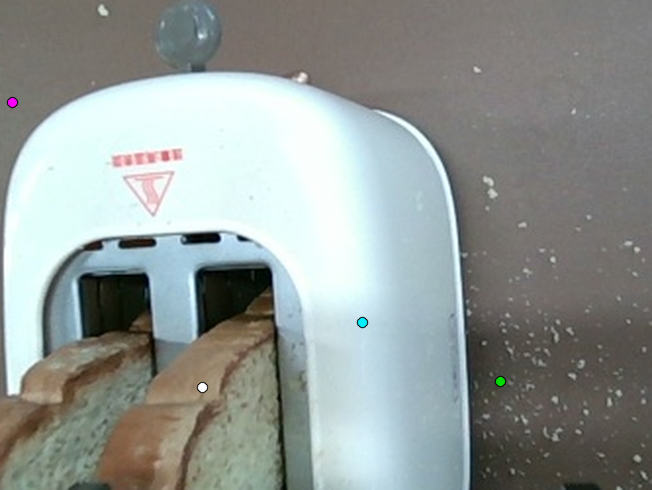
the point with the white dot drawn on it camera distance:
0.19 m
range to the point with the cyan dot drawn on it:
0.23 m
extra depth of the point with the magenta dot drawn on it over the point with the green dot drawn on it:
0.08 m
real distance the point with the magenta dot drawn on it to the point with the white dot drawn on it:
0.32 m
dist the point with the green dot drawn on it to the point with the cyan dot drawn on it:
0.17 m
